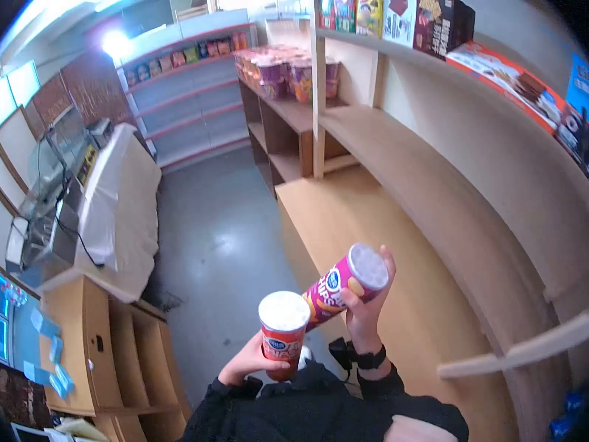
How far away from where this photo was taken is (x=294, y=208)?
929 mm

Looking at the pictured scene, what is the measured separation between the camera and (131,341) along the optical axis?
79.3 cm

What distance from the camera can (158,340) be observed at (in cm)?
103.8

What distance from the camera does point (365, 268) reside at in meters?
0.28

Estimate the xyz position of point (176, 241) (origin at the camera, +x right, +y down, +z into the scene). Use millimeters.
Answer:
(-940, 156, 1632)

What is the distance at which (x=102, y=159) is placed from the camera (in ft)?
3.44

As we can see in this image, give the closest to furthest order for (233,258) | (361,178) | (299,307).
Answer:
(299,307) → (361,178) → (233,258)

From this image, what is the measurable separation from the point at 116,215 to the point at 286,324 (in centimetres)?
133.2

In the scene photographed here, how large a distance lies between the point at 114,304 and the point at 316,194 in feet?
3.63

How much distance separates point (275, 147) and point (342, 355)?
1246mm

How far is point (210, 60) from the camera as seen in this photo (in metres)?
1.66

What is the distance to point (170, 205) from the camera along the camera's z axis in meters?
1.86

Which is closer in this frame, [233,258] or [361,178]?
[361,178]

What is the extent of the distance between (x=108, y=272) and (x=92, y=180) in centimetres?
57.6

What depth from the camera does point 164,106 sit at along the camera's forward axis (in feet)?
5.88

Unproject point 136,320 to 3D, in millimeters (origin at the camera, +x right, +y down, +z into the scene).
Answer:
(-858, 533, 922)

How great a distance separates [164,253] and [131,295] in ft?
2.02

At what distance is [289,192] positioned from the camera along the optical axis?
1.01m

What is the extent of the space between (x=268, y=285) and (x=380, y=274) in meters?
1.19

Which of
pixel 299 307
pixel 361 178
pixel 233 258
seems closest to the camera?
pixel 299 307

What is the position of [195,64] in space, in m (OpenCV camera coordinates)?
(-0.914, -1.490, 1.606)

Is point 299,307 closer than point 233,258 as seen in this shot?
Yes
